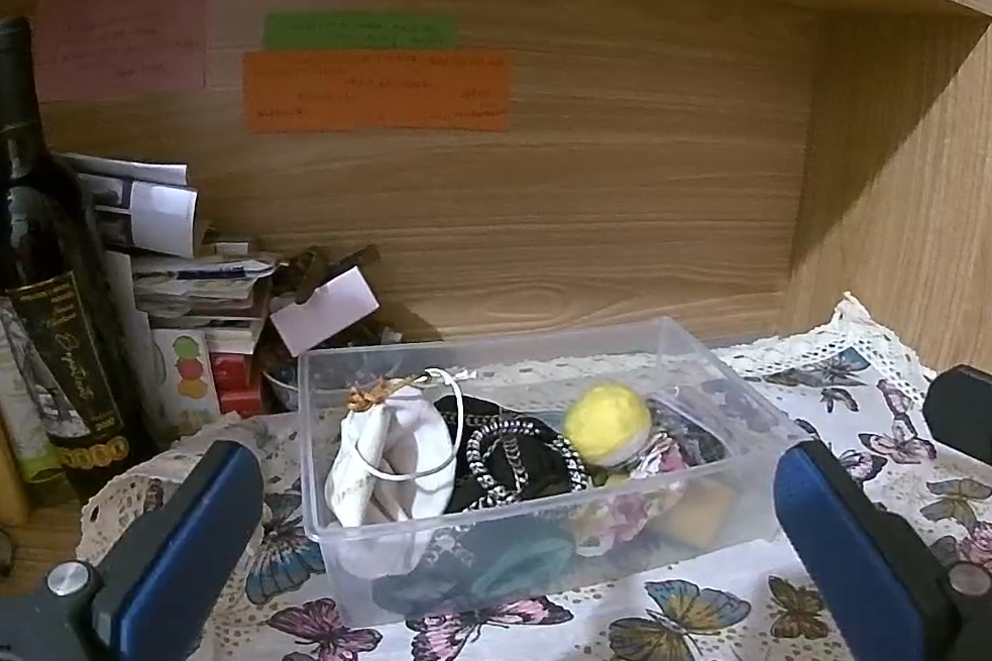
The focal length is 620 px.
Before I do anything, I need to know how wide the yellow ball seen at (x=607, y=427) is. 1.7 inches
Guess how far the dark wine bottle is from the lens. 9.4 inches
